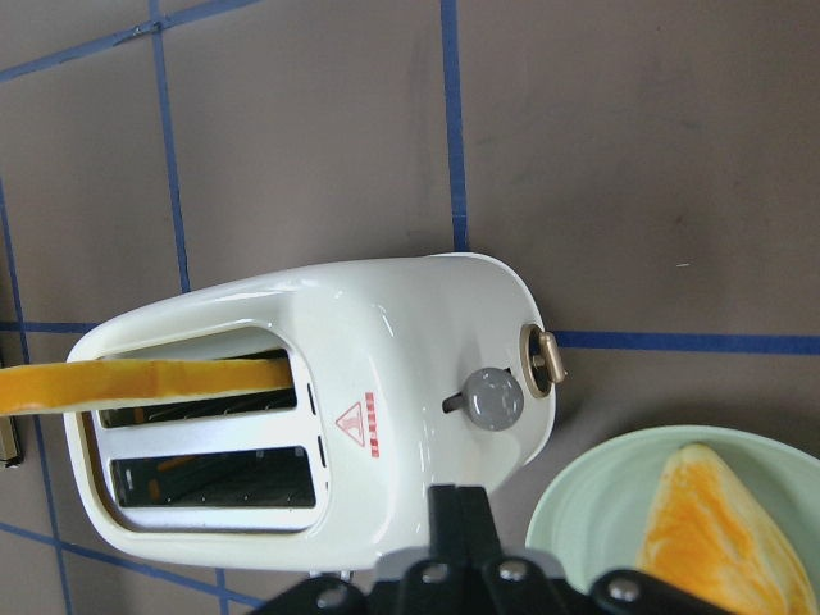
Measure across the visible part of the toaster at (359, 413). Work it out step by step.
True size: about 25.9 cm
Endpoints: (73, 466), (561, 376)
Size in the image = sqrt((561 - 73)^2 + (466 - 376)^2) = 496 px
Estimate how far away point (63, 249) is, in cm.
55.0
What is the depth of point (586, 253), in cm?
33.9
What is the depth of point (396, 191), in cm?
38.7
